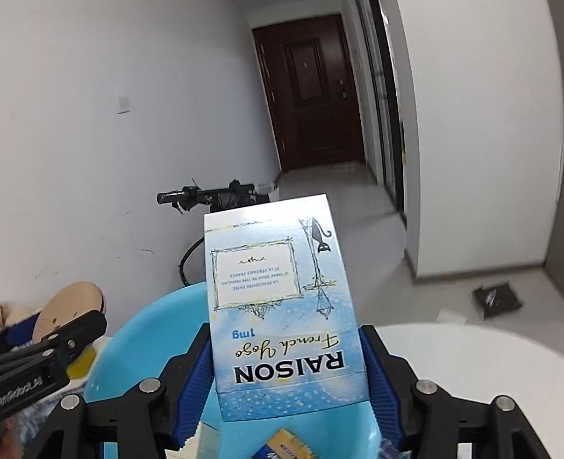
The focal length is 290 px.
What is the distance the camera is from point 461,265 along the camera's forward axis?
1.401 metres

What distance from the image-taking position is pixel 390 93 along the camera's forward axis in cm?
197.2

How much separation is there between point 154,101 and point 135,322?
1.344m

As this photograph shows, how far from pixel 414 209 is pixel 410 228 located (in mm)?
161

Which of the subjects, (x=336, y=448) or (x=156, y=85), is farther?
(x=156, y=85)

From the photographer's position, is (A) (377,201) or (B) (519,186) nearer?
(B) (519,186)

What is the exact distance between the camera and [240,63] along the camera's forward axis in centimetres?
263.0

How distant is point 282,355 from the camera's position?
0.096m

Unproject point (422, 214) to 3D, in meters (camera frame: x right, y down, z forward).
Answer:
(0.702, -0.087, 1.319)

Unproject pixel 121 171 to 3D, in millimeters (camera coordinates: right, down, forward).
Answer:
(-663, -254, 1045)

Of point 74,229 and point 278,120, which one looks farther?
point 278,120

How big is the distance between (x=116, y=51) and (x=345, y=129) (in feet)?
9.985

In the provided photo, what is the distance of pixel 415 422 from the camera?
58 mm

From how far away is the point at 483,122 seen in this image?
104.3 cm

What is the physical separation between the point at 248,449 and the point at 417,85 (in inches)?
53.28

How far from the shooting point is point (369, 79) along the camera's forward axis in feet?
8.154

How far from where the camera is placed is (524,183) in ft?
3.632
